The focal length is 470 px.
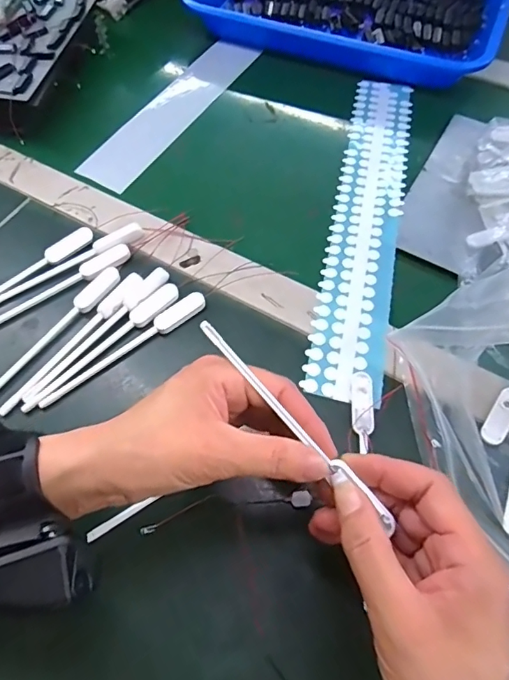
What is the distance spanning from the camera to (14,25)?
0.47 m

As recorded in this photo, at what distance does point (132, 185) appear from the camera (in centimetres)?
45.2

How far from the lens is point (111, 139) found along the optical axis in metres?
0.48

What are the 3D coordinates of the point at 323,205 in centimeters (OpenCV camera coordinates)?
(6.4, -12.7, 44.1)

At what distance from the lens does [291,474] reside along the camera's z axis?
256 millimetres

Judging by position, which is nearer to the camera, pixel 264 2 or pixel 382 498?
pixel 382 498

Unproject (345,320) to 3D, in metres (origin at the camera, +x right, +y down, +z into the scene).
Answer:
(0.072, -0.016, 0.384)

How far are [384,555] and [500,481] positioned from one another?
0.14 meters

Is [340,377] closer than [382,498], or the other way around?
[382,498]

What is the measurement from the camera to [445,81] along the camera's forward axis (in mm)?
507

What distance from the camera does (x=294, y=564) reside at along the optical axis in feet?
1.03

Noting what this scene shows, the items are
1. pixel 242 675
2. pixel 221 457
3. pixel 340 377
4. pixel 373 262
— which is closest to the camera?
pixel 221 457

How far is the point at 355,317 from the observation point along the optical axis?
386mm

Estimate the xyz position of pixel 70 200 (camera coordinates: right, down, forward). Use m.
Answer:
(-0.177, -0.134, 0.437)

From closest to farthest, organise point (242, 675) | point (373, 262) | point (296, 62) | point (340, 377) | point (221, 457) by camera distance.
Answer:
point (221, 457), point (242, 675), point (340, 377), point (373, 262), point (296, 62)

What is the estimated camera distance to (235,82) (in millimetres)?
527

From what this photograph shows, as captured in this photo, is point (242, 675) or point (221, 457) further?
point (242, 675)

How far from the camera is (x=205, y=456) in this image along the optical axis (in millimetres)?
246

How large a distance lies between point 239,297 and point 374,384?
0.12m

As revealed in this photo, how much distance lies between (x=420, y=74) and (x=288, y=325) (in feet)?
1.12

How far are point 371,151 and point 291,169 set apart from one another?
8.7 centimetres

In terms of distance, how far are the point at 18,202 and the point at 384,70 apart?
418mm

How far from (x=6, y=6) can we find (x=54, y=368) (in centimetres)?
55.9
